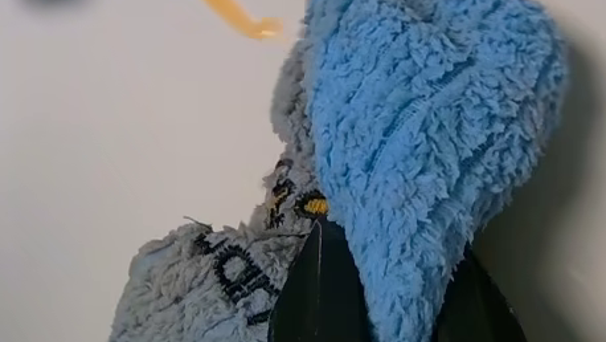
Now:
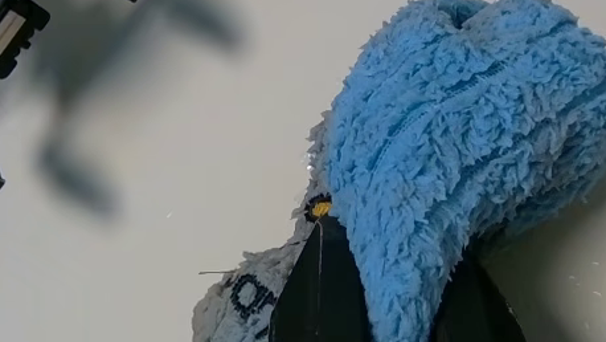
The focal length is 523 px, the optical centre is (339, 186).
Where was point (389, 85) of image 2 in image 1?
moved
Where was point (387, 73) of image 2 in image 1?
moved
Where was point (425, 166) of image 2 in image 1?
moved
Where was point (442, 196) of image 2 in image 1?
moved
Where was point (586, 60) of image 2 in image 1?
moved
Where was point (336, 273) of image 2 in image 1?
on the gripper
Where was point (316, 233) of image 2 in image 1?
on the gripper
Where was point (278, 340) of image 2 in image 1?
on the gripper
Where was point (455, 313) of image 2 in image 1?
on the gripper
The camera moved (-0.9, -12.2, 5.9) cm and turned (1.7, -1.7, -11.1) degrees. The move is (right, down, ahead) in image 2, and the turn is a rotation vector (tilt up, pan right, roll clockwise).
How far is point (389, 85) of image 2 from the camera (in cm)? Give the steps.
Same point in image 1: it moved, so can't triangulate
Depth by eye ≈ 9.9 cm
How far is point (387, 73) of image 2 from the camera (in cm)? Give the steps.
Same point in image 1: it moved, so can't triangulate
Depth by eye ≈ 10.1 cm
